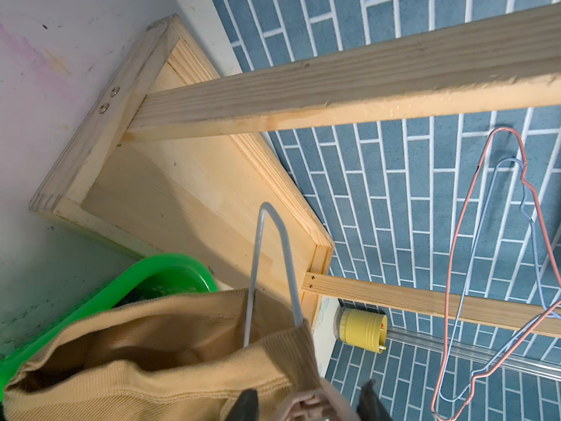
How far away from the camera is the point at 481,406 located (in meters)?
0.713

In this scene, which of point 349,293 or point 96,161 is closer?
point 96,161

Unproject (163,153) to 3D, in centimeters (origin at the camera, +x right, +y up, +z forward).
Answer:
(-14.6, 6.6, 38.5)

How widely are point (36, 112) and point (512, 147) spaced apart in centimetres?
57.3

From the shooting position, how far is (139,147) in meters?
0.360

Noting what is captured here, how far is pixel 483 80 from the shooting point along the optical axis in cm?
12.8

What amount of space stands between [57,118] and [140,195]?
0.101 meters

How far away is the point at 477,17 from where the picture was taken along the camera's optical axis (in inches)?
11.90

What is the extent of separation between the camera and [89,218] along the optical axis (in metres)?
0.274

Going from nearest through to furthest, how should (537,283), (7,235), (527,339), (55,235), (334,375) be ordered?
(7,235)
(55,235)
(537,283)
(527,339)
(334,375)

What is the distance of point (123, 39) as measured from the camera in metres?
0.350

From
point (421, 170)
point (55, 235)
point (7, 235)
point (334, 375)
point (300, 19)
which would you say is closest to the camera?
point (7, 235)

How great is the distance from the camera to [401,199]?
55.1 cm

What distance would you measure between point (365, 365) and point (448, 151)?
0.742m

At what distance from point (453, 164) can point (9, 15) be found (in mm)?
550

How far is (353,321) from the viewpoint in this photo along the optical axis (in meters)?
0.870

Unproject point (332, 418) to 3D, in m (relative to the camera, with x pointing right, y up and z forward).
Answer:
(0.017, -0.060, 0.082)

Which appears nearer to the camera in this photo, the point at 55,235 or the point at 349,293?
the point at 55,235

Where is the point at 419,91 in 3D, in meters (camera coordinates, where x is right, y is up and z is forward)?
(0.073, 0.057, 0.144)

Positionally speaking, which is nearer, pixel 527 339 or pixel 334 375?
pixel 527 339

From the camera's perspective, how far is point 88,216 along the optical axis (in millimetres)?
273

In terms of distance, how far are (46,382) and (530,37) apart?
340 mm

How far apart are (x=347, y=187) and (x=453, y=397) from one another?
2.263ft
